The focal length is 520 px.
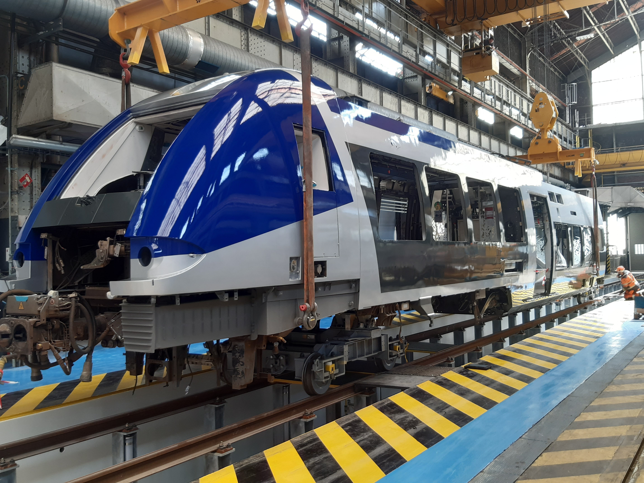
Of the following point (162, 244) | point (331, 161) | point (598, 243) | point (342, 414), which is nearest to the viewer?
point (162, 244)

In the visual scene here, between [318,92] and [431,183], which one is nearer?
[318,92]

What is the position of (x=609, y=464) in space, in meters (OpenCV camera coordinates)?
(1.93, 1.50, 3.48)

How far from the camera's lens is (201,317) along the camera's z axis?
3988mm

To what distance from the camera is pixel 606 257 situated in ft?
53.9

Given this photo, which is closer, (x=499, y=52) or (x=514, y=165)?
(x=514, y=165)

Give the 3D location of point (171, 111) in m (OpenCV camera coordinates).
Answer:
(-1.34, -1.15, 4.60)

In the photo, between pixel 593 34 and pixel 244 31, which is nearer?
pixel 244 31

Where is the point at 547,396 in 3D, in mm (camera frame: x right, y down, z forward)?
(2203, 1511, 5074)

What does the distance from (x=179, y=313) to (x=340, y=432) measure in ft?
4.99

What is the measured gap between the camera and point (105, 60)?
1020 cm

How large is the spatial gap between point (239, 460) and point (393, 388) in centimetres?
172

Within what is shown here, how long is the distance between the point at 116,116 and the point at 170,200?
7.29ft

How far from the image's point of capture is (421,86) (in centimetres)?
1859

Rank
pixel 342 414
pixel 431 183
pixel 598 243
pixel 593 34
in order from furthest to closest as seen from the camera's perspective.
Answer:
pixel 593 34
pixel 598 243
pixel 431 183
pixel 342 414

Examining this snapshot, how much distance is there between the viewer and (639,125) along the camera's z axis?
36.0m

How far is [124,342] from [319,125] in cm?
247

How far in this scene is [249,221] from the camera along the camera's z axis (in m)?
3.92

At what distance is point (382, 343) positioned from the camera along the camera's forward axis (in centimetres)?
595

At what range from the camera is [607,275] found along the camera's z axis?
18500 millimetres

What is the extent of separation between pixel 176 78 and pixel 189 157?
8.26 meters

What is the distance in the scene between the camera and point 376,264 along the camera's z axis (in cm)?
524

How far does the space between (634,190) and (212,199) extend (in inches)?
1354
